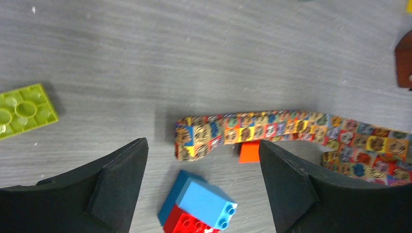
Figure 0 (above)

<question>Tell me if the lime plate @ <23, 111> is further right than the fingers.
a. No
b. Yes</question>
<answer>a</answer>
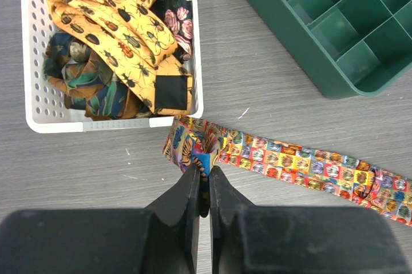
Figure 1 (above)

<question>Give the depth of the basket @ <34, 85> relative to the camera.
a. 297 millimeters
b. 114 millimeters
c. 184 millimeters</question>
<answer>a</answer>
